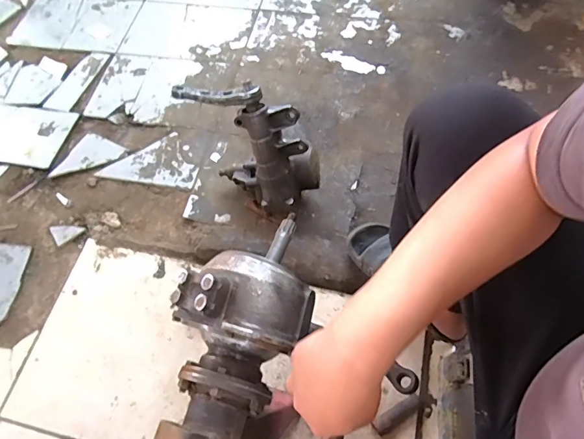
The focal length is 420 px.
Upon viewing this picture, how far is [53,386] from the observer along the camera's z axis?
0.841 m

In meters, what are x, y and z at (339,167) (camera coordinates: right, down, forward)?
(0.117, -0.130, 1.047)

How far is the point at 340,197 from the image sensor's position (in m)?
1.005

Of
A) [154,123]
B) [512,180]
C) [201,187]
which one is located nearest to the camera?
[512,180]

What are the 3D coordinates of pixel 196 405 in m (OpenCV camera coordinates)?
(-0.118, 0.231, 0.521)

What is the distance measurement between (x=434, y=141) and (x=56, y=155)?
0.980 metres

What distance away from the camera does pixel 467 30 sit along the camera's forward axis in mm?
1229

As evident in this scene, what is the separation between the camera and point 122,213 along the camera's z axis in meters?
1.020

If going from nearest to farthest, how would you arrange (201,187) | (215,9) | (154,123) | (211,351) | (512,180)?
1. (512,180)
2. (211,351)
3. (201,187)
4. (154,123)
5. (215,9)

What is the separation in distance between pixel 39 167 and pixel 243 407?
0.876 meters

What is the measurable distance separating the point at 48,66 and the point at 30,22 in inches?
8.22

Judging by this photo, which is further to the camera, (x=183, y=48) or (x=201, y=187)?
(x=183, y=48)

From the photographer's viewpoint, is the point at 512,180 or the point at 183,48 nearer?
the point at 512,180

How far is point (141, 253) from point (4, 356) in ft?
1.104

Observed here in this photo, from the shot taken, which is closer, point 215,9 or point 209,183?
point 209,183

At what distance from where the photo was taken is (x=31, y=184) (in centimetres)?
105.1

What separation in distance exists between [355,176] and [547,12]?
2.597 feet

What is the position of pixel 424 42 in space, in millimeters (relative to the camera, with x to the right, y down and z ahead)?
(382, -510, 1210)

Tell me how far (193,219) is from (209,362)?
505mm

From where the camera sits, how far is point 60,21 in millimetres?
1284

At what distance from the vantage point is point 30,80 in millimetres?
1183

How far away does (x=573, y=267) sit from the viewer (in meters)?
0.408

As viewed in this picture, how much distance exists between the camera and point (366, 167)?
1.046 metres
